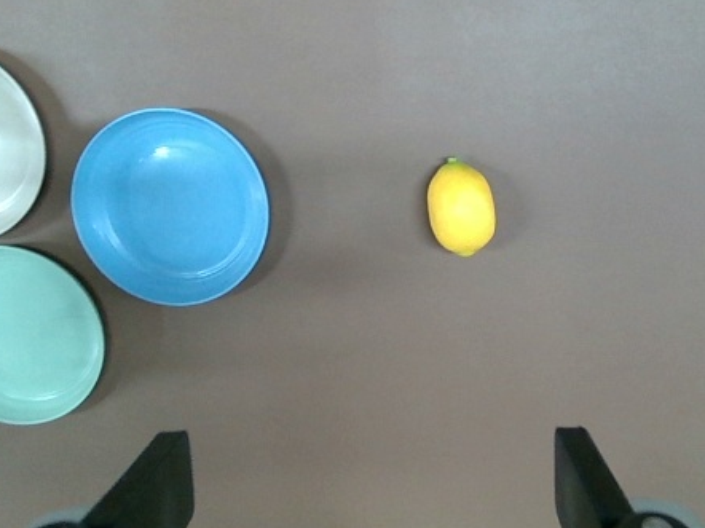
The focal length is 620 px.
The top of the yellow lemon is 67 mm above the tabletop.
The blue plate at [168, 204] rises 26 mm from the tabletop.
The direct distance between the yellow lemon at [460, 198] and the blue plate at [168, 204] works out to 297 mm.
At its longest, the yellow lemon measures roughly 89 mm.
